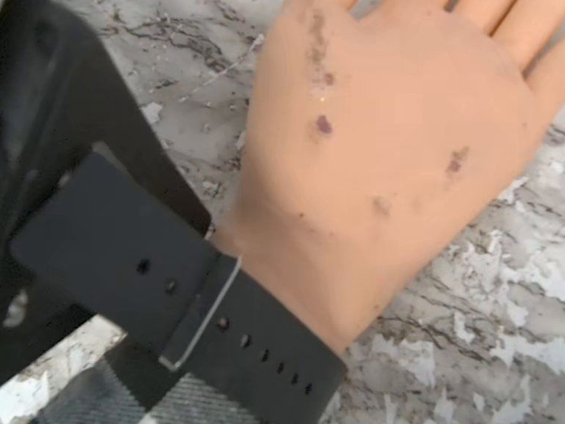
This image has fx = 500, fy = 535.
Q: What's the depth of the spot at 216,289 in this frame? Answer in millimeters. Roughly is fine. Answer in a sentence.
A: The spot at 216,289 lies at roughly 96 mm from the camera.
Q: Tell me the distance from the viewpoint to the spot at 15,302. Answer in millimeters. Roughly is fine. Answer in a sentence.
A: From the viewpoint of this photo, the spot at 15,302 is 83 mm away.
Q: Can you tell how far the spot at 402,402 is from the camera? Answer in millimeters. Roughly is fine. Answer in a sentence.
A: From the lens, the spot at 402,402 is about 154 mm away.
